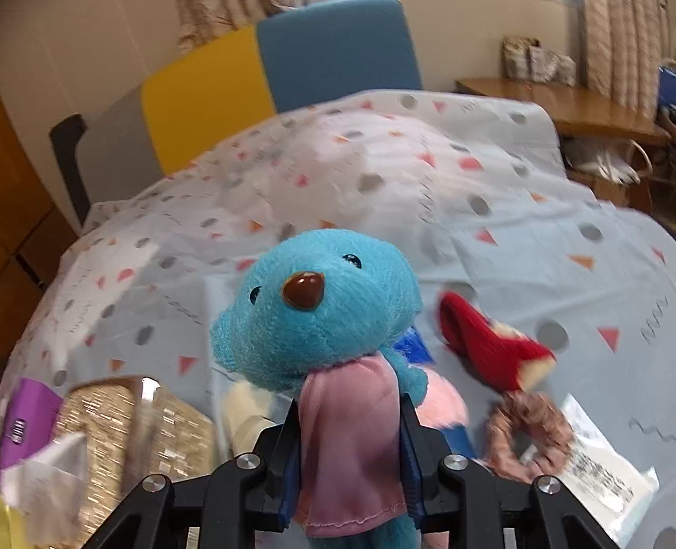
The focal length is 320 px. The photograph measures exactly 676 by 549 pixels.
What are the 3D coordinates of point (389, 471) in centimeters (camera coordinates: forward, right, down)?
(8.4, 1.6, 6.1)

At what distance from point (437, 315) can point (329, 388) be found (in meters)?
0.201

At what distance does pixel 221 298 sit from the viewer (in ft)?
1.126

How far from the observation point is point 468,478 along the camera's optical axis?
0.061 metres

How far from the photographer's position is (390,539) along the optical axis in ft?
0.266

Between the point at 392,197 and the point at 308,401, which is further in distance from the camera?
the point at 392,197

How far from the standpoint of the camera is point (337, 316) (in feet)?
0.290

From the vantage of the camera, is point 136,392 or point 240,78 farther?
point 240,78

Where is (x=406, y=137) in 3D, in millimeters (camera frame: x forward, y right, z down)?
(439, 99, -208)

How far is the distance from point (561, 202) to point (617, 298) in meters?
0.173

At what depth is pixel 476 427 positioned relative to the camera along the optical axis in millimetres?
189

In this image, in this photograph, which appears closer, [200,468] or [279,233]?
[200,468]

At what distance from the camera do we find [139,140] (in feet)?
2.523

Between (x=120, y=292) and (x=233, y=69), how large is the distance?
2.050ft

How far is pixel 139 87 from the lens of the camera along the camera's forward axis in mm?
702

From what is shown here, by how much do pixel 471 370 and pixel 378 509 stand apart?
0.555 ft

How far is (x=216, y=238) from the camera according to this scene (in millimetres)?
504

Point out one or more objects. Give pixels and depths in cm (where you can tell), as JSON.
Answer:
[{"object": "blue plush bear", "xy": [326, 318], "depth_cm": 8.8}, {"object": "table", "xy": [538, 246], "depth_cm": 29.4}, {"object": "pink patterned scrunchie", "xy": [528, 436], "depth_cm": 15.7}, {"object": "printed paper", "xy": [600, 467], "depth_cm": 11.0}, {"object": "purple carton", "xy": [30, 416]}, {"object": "gold embossed tissue box", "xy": [115, 452], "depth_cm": 12.8}]
